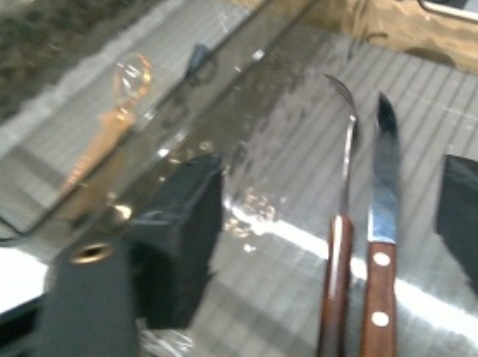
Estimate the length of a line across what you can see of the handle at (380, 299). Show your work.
Real span ~ 1.3 cm
Opposite edges: (365, 299), (394, 299)
Span in the image = 394 - 365 = 29 px
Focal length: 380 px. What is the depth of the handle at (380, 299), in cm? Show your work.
Depth = focal length * real span / span in the image = 380 * 1.3 / 29 = 17.0 cm
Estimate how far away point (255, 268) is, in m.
0.194
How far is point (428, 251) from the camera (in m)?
0.188
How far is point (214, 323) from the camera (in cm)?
18.1
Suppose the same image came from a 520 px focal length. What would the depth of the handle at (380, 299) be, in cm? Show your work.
Depth = focal length * real span / span in the image = 520 * 1.3 / 29 = 23.3 cm
